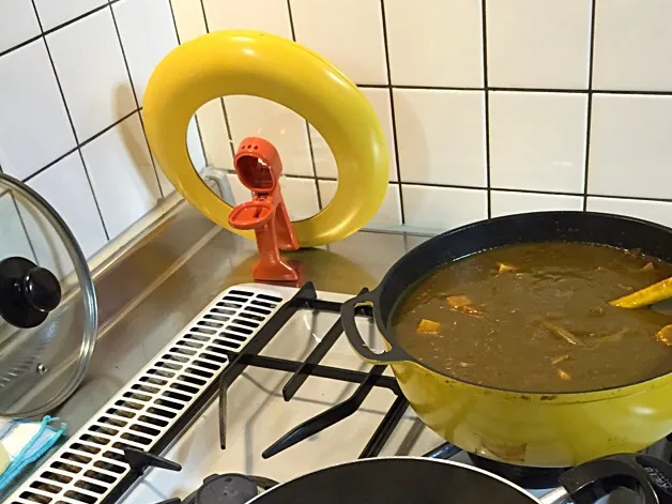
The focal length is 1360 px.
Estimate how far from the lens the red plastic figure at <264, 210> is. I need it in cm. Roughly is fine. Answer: 119
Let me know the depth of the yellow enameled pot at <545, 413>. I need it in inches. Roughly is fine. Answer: 34
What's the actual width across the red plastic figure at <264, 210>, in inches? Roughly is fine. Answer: 2
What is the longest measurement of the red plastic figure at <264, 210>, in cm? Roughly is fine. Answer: 13
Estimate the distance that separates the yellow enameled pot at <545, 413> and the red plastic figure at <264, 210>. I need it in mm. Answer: 430
